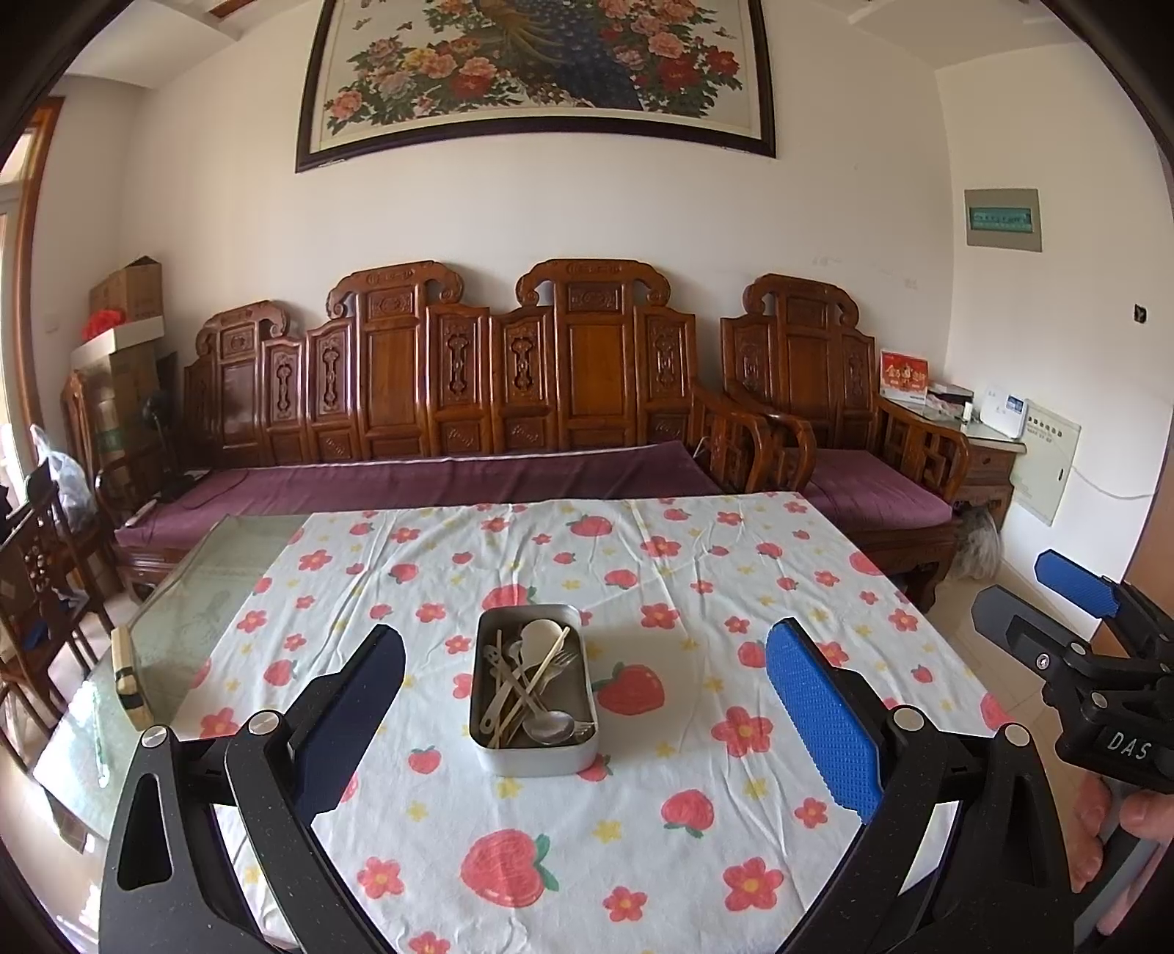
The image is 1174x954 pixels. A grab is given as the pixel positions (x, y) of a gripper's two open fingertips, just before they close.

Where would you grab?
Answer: [[535, 745], [540, 788]]

